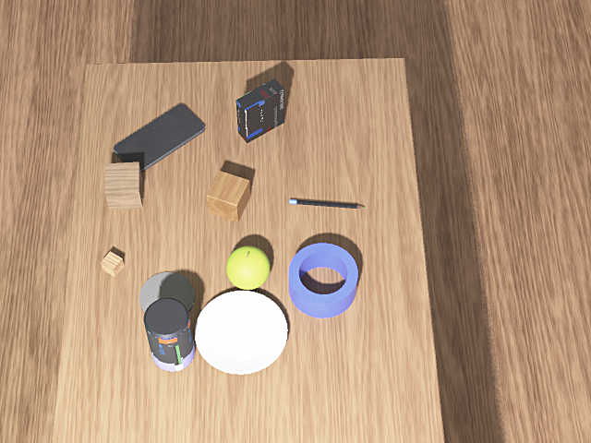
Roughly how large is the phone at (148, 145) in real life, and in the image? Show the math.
Physical size ≈ 15.1 cm
Edge pixels: (123, 162), (194, 115)
Size in the image = √((194 - 123)² + (162 - 115)²) = 85 px
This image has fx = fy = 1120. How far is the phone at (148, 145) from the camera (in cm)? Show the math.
Depth = focal length × physical size / size in the image = 1120 × 15.1 / 85 = 199.0 cm
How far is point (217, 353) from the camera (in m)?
1.704
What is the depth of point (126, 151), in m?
1.901
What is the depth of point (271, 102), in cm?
187.4
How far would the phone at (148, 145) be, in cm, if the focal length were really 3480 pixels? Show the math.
Depth = focal length × physical size / size in the image = 3480 × 15.1 / 85 = 618.2 cm
